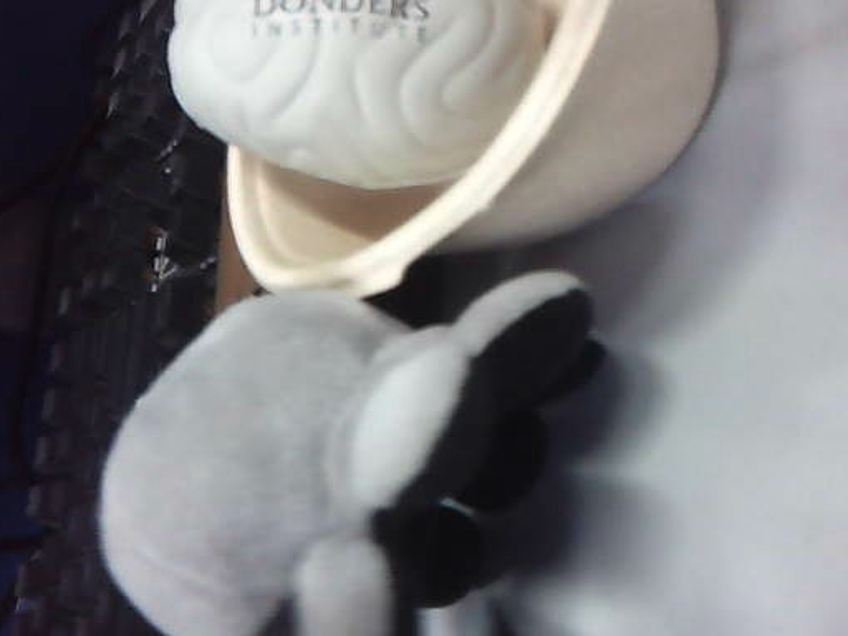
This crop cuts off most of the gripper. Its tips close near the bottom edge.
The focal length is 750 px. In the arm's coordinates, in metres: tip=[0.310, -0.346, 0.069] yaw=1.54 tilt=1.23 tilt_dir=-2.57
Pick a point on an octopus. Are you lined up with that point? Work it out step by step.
Octopus: pixel (255, 472)
Going straight down, the gripper lands at: (392, 607)
Error right in the image ≈ -0.010 m
Error up in the image ≈ 0.016 m
Image right, in the arm's axes = (cos(yaw), sin(yaw)) = (cos(1.54), sin(1.54)) = (0.031, 1.000)
Image up, in the arm's axes = (-sin(yaw), cos(yaw)) = (-1.000, 0.031)
Move = error right × image right + error up × image up = -0.010 × (0.031, 1.000) + 0.016 × (-1.000, 0.031) = (-0.016, -0.010) m
Target = tip + move = (0.310, -0.346) + (-0.016, -0.010) = (0.294, -0.356) m
Distance to move = √((-0.016)² + (-0.010)²) = 0.019 m
Lined up (within 0.02 m)? 0.019 < 0.02, so yes
